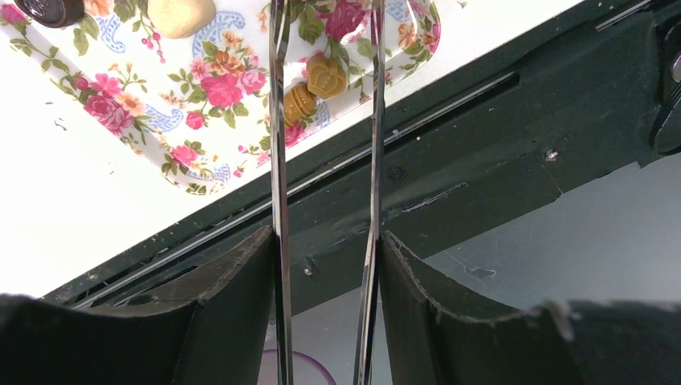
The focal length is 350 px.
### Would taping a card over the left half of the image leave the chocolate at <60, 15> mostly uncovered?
no

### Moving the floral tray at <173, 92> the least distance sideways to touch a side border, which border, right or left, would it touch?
left

